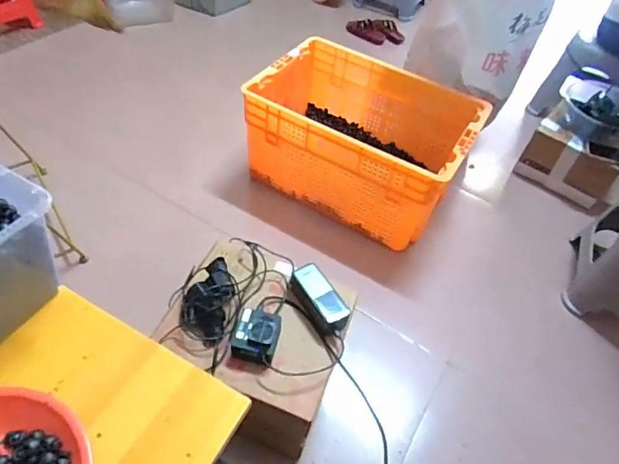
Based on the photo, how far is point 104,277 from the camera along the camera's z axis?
3.623 feet

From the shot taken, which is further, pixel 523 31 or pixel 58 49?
pixel 58 49

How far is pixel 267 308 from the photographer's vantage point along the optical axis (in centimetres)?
84.1

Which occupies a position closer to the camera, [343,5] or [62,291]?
[62,291]

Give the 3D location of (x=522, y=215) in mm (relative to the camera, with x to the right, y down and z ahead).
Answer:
(648, -52, 1384)

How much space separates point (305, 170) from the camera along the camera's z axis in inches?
49.03

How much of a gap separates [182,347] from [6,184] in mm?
412

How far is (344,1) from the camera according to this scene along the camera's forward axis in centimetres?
236.4

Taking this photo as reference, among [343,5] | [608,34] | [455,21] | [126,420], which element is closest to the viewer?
[126,420]

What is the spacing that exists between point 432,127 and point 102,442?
3.994ft

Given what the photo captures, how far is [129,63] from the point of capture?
78.18 inches

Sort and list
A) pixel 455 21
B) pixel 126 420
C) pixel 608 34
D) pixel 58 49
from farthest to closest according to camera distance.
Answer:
pixel 58 49
pixel 608 34
pixel 455 21
pixel 126 420

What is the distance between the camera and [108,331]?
50.6cm

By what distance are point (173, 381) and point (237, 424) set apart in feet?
0.263

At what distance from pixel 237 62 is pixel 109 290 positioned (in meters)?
1.595

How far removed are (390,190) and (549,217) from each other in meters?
0.580

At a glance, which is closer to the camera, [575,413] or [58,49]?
[575,413]

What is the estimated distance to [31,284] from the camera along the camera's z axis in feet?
1.620

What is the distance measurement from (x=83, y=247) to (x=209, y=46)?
55.00 inches

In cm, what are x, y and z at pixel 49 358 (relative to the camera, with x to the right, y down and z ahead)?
(-27.8, 13.5, 48.6)

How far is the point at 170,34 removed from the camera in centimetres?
206.5

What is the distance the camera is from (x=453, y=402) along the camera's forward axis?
3.290 ft

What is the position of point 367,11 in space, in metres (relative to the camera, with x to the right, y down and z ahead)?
(0.301, -1.154, 2.371)
